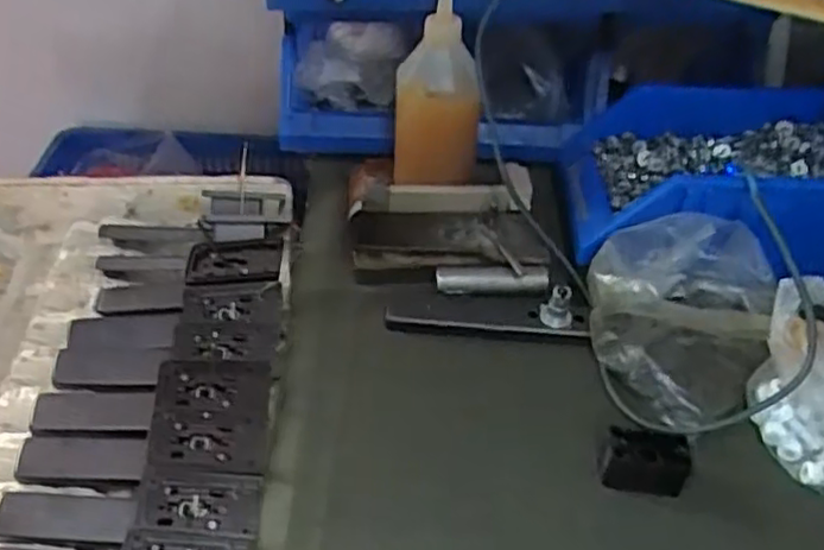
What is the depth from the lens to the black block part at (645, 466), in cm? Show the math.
Edges: (600, 456), (691, 469)
Real size across the view ≈ 6.1 cm
Size in the image = sqrt((691 - 600)^2 + (469 - 456)^2) = 92 px
Focal length ≈ 770 px
Distance = focal length * real size / size in the image = 770 * 6.1 / 92 = 51.1 cm
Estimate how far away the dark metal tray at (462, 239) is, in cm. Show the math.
Edges: (352, 254), (548, 255)
Real size across the view ≈ 16.8 cm
Size in the image = sqrt((548 - 352)^2 + (255 - 254)^2) = 196 px
Distance = focal length * real size / size in the image = 770 * 16.8 / 196 = 66.0 cm
